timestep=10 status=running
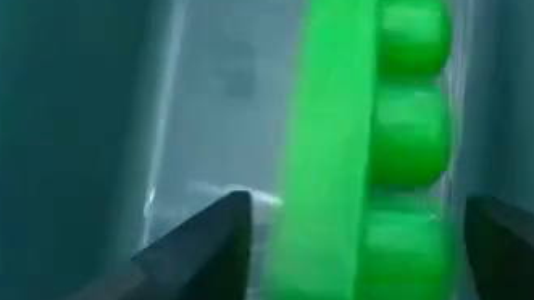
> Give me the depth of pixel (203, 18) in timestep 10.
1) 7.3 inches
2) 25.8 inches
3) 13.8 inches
1
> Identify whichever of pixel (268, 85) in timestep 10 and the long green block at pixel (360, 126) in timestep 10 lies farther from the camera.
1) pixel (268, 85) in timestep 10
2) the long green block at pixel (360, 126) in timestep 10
1
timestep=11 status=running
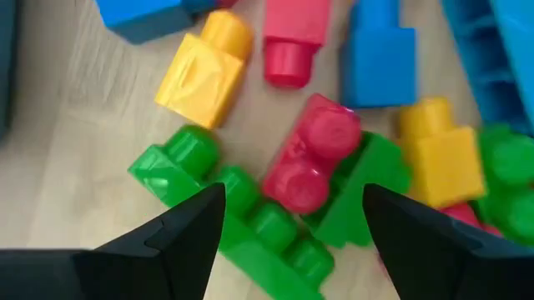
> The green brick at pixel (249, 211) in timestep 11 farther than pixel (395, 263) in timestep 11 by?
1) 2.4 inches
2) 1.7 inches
1
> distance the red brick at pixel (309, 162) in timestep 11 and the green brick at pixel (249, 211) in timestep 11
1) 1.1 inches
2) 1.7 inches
2
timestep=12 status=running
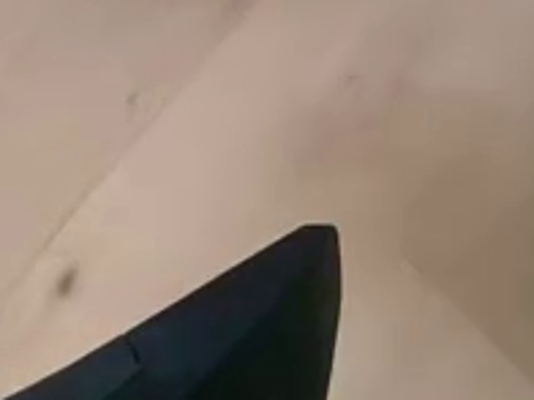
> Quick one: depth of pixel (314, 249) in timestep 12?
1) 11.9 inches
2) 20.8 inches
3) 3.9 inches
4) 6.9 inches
3
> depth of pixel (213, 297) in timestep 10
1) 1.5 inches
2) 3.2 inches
2
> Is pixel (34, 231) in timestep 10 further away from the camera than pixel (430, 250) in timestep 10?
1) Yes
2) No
1
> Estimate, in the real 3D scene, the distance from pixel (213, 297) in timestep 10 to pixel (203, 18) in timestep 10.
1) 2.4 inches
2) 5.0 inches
2
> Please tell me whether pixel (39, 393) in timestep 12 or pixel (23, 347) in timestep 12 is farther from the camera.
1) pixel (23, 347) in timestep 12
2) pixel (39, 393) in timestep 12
1
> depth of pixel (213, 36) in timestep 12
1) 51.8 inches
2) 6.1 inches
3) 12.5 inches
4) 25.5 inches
2
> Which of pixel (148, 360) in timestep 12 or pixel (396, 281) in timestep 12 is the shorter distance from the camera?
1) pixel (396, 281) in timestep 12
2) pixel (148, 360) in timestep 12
2
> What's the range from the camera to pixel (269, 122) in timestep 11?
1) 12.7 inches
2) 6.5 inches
2
